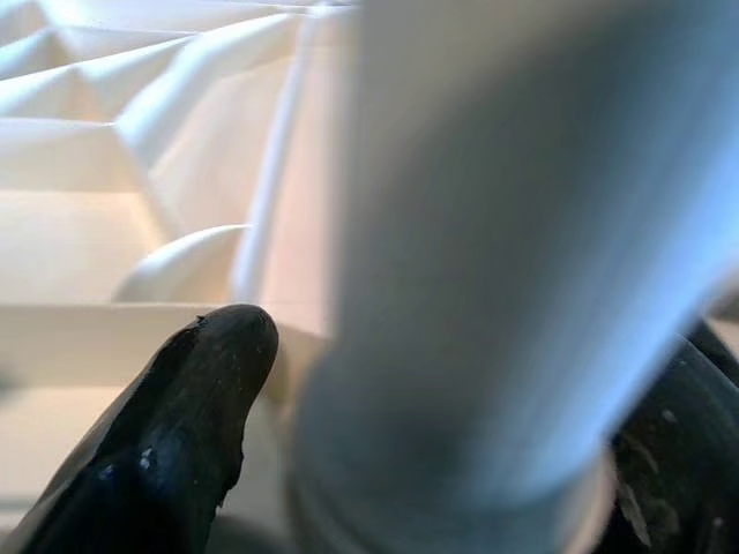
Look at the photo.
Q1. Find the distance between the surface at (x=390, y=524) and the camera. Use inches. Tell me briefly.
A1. Around 2.6in.

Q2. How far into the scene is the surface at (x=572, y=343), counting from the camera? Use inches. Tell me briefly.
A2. Somewhere near 2.5in.

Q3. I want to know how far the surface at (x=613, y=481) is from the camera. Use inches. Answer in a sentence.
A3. The depth is 2.9in.

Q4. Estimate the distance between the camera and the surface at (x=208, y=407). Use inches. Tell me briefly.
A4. Roughly 2.8in from the viewpoint.

